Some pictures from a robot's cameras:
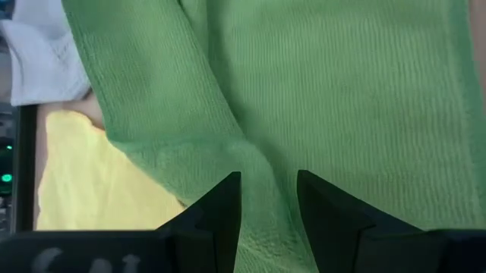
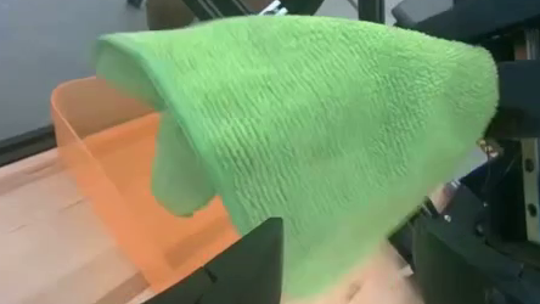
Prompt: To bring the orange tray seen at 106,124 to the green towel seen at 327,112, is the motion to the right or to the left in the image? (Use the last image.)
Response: right

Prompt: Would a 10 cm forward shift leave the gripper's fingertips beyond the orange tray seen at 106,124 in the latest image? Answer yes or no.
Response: no

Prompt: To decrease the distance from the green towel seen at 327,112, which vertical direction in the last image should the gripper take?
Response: up

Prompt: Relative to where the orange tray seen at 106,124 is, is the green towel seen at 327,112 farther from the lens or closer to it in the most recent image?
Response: closer

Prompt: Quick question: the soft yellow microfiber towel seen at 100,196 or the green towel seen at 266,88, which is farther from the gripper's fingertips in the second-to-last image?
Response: the soft yellow microfiber towel

